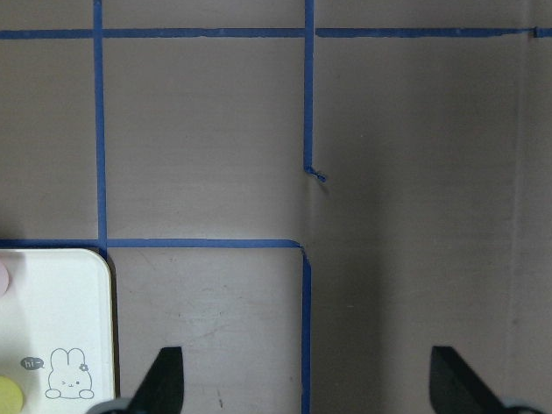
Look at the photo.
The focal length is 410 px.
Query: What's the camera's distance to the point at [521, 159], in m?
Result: 0.464 m
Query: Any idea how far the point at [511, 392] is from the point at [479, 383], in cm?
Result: 45.9 cm
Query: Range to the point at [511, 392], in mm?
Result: 482 mm
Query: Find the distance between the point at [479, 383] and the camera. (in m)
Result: 0.119 m
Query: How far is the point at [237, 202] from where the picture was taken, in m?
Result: 0.472 m
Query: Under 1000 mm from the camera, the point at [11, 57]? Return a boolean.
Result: true
